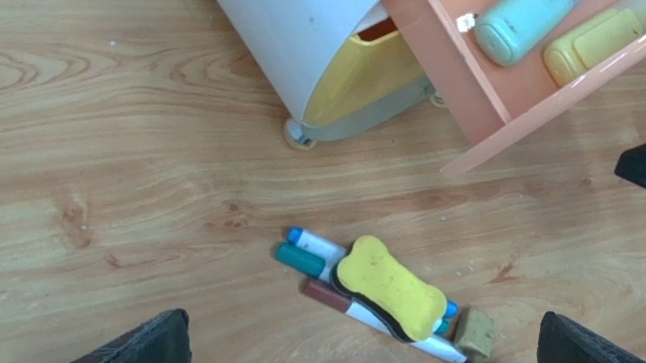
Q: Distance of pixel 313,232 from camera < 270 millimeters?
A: nope
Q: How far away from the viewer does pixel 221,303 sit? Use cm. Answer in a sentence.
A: In this image, the depth of pixel 221,303 is roughly 37.5 centimeters.
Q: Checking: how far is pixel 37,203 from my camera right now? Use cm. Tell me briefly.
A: The camera sees pixel 37,203 at a depth of 36.6 centimeters.
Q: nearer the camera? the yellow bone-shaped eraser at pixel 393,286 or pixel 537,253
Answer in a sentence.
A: Comparing the yellow bone-shaped eraser at pixel 393,286 and pixel 537,253, the smaller distance from the camera belongs to the yellow bone-shaped eraser at pixel 393,286.
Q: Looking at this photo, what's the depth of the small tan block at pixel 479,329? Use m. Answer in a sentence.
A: The range from the camera to the small tan block at pixel 479,329 is 0.394 meters.
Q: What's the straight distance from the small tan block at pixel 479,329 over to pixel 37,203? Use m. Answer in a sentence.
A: The estimated distance from pixel 37,203 to the small tan block at pixel 479,329 is 0.279 meters.
